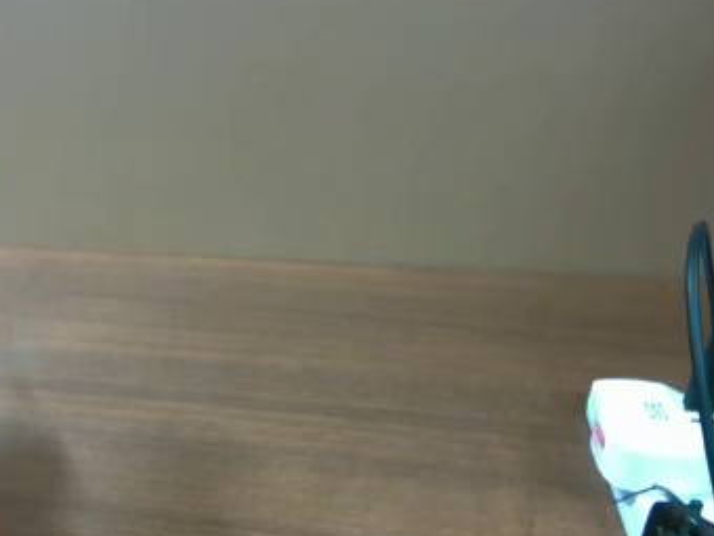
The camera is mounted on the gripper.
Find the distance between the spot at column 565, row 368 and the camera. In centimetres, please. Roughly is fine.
49 centimetres

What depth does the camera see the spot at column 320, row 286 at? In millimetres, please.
605 millimetres

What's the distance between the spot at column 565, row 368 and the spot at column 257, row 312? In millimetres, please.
241 millimetres

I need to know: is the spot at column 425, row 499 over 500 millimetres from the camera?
nope

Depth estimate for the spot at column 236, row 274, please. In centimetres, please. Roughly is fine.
62 centimetres

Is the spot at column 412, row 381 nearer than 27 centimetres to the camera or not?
nope

